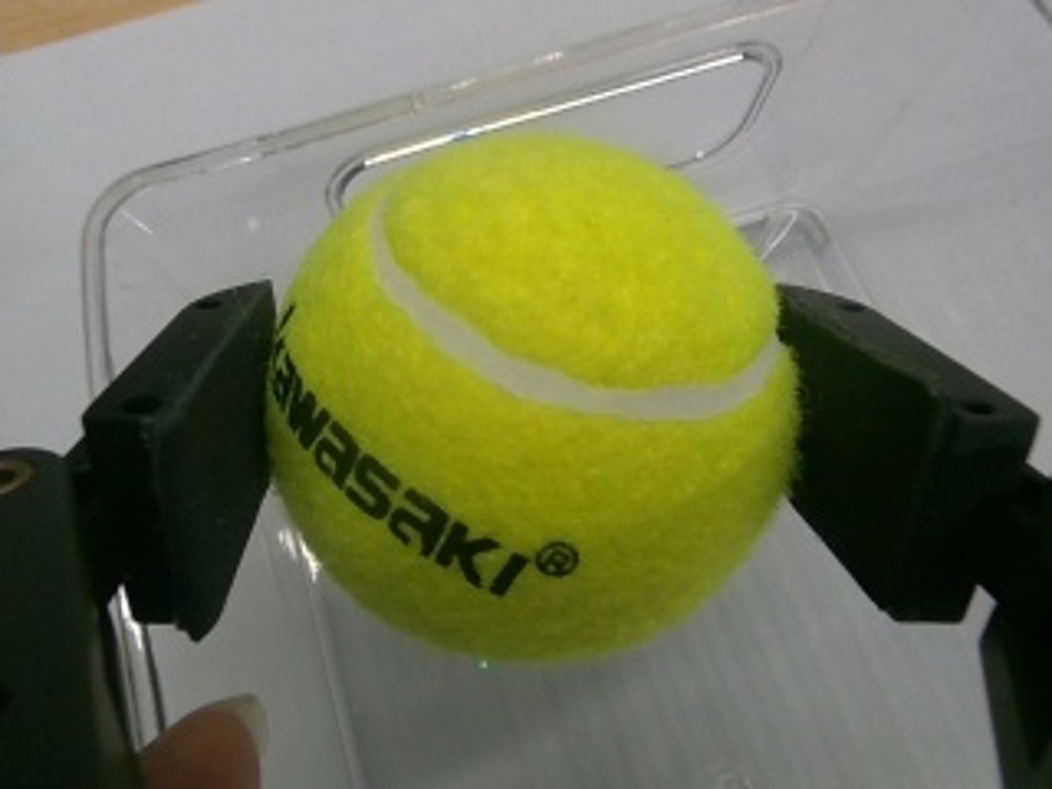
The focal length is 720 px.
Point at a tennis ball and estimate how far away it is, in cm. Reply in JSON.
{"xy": [534, 382], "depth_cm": 7.9}
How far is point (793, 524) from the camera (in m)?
0.159
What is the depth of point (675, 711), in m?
0.147
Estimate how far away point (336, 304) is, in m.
0.088
